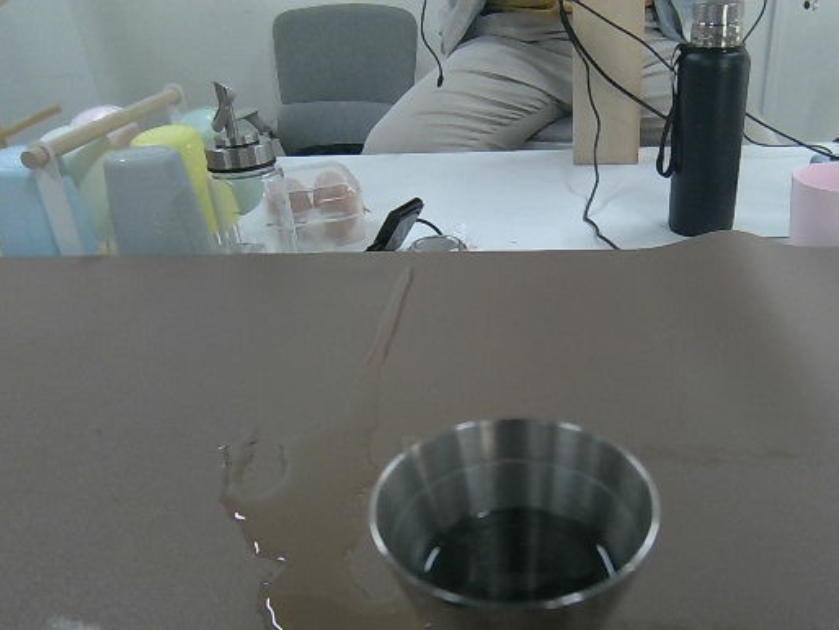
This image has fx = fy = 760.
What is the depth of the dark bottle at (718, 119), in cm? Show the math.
Physical span ≈ 6.9 cm
Edges: (675, 115), (743, 122)
Span in pixels = sqrt((743 - 675)^2 + (122 - 115)^2) = 68 px
Distance from the camera = focal length * physical span / span in pixels = 760 * 6.9 / 68 = 77.1 cm
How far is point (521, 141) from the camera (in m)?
1.379
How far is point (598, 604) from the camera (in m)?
0.114
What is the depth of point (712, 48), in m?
0.742
